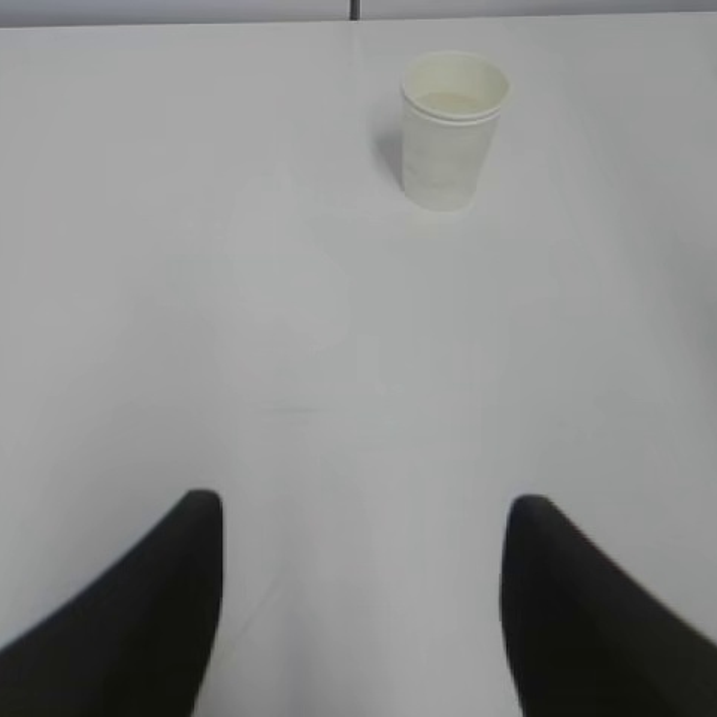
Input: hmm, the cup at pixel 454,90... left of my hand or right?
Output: Right.
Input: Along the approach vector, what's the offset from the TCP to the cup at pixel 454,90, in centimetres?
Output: 42.8 centimetres more.
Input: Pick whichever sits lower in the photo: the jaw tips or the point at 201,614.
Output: In the photo, the point at 201,614 appears lower than the jaw tips.
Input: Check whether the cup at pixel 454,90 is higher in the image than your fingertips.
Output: Yes.
